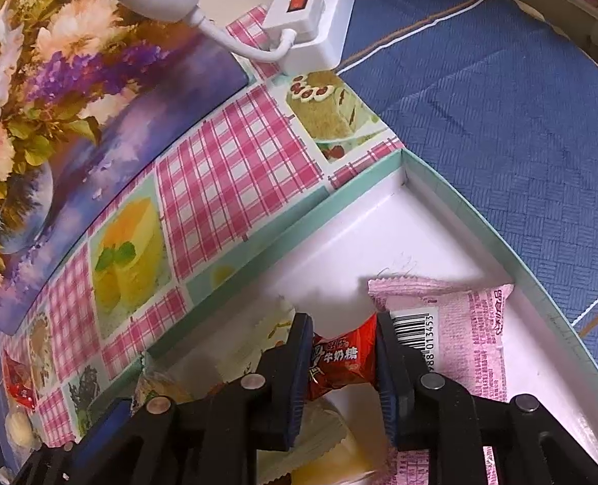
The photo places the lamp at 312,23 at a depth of 176 millimetres.
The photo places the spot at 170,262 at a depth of 215 millimetres.
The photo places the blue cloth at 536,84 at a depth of 140 millimetres.
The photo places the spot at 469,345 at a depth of 93 millimetres.
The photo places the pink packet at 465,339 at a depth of 95 millimetres.
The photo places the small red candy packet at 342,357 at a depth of 97 millimetres.
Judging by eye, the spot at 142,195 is 257 millimetres from the camera.
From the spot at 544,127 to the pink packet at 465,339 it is 137 millimetres.
